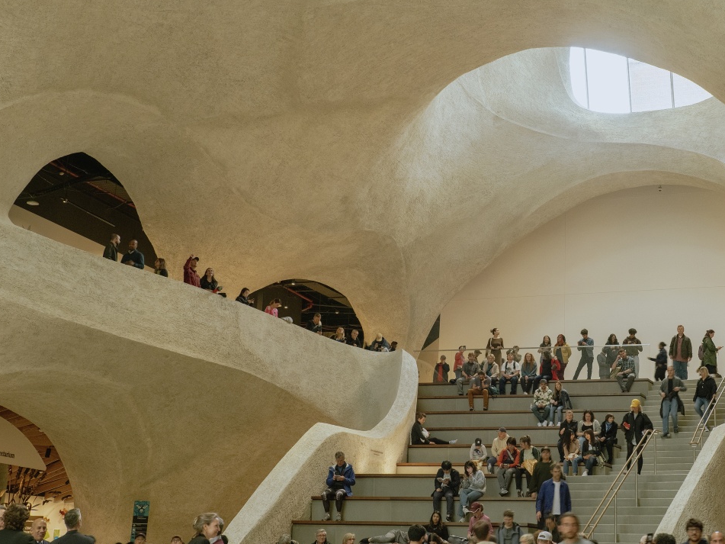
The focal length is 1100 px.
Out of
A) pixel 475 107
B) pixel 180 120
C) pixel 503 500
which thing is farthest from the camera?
pixel 475 107

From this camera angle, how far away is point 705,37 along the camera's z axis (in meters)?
16.1

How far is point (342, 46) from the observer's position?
1987cm

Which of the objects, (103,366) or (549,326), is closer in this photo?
(103,366)

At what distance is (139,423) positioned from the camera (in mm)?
20252

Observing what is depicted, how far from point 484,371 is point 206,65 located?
1028 cm

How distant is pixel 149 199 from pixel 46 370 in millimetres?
6423

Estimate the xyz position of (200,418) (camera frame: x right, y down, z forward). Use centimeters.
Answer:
(-285, 259, 2041)

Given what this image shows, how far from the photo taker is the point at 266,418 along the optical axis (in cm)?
2075

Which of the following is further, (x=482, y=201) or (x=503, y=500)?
(x=482, y=201)

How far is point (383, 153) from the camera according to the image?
955 inches

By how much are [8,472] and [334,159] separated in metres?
11.3

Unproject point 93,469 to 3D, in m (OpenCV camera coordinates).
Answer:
(-4.91, 3.62, 21.47)

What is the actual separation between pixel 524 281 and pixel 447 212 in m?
4.55

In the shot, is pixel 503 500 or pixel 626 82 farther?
pixel 626 82

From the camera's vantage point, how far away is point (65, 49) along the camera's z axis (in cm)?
1768

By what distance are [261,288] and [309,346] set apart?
649 cm

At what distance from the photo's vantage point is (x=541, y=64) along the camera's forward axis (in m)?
30.0

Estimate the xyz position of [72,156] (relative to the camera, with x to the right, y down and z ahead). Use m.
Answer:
(-6.28, -2.55, 24.95)

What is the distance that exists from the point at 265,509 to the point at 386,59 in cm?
860

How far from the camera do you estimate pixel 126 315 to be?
18.0m

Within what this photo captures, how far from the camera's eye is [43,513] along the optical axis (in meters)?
30.9

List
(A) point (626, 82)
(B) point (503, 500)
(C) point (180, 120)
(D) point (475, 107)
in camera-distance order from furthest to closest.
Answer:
(A) point (626, 82) > (D) point (475, 107) > (C) point (180, 120) > (B) point (503, 500)
